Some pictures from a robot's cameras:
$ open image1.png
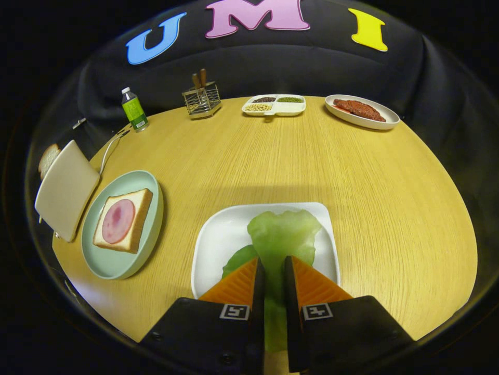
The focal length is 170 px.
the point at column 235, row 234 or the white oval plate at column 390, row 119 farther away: The white oval plate at column 390, row 119
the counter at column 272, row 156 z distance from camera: 27 cm
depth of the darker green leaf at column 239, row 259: 15 cm
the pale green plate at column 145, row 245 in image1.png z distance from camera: 16 cm
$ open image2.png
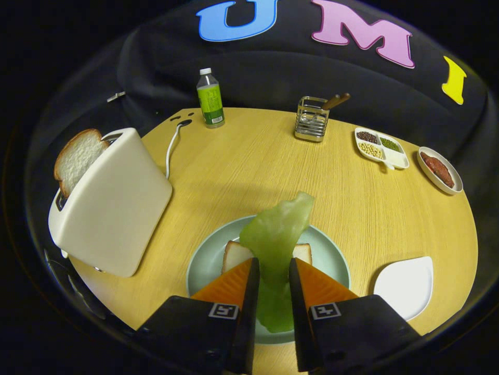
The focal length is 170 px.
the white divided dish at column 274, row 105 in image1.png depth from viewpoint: 39 cm
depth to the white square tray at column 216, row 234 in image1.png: 18 cm
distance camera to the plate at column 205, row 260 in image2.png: 20 cm
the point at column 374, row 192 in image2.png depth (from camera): 27 cm
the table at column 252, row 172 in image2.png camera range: 34 cm
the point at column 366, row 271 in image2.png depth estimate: 17 cm
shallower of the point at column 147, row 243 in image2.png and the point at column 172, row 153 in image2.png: The point at column 147, row 243 in image2.png
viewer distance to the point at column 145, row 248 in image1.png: 16 cm
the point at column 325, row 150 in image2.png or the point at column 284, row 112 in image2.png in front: The point at column 325, row 150 in image2.png
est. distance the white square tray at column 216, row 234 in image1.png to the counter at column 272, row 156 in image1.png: 17 cm
